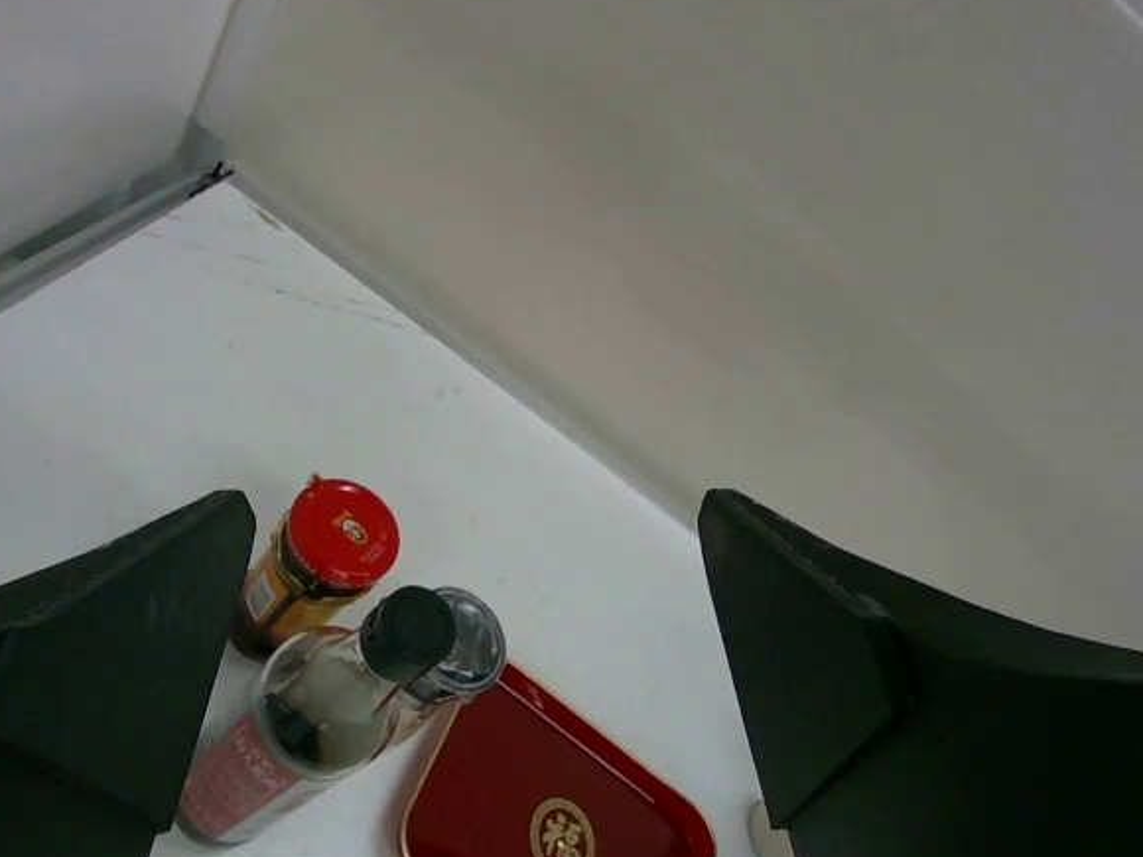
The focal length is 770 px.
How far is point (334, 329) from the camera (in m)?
0.706
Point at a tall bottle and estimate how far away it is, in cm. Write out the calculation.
Location: (322, 718)
Opposite edges: (260, 675), (372, 759)
Size in the image = √((372 − 260)² + (759 − 675)²) = 140 px
True size ≈ 6.0 cm
Distance from the camera = focal length × true size / size in the image = 770 × 6.0 / 140 = 33.0 cm
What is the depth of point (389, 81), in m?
0.686
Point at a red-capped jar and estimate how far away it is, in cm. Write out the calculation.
Location: (336, 544)
Opposite edges: (270, 545), (350, 602)
Size in the image = √((350 − 270)² + (602 − 545)²) = 98 px
True size ≈ 5.4 cm
Distance from the camera = focal length × true size / size in the image = 770 × 5.4 / 98 = 42.4 cm
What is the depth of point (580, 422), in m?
0.828
